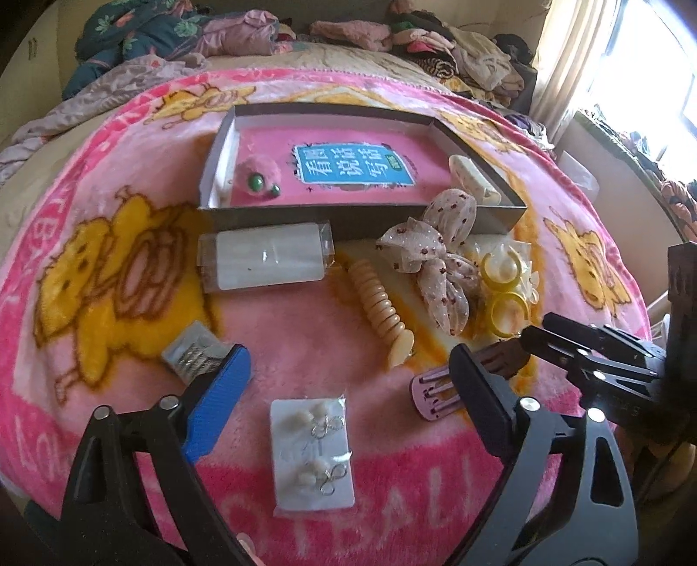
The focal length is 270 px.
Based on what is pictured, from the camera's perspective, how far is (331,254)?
17.8cm

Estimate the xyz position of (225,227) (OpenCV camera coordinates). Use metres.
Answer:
(-0.080, -0.033, 0.162)

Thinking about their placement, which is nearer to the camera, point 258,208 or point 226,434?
point 226,434

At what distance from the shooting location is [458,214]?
0.180 metres

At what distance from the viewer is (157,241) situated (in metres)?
0.176

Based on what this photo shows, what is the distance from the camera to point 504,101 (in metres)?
1.270

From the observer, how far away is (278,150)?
0.272 meters

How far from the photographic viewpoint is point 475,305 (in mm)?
197

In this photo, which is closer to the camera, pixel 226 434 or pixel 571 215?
pixel 226 434

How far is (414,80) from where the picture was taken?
744 mm

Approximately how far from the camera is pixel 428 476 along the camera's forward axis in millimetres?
124

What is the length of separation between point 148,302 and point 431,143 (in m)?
0.404

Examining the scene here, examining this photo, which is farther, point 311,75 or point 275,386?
point 311,75

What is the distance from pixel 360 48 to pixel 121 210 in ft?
5.194

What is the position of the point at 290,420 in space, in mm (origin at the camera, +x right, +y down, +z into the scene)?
(-30, 75, 124)

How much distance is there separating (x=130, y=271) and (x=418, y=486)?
0.801 feet

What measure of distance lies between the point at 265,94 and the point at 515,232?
18.27 inches

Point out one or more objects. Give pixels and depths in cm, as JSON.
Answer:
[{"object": "shallow grey box", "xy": [349, 218], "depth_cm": 18.4}, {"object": "white earring card", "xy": [312, 449], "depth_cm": 11.7}, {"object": "pink blanket", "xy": [305, 340], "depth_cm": 15.8}]
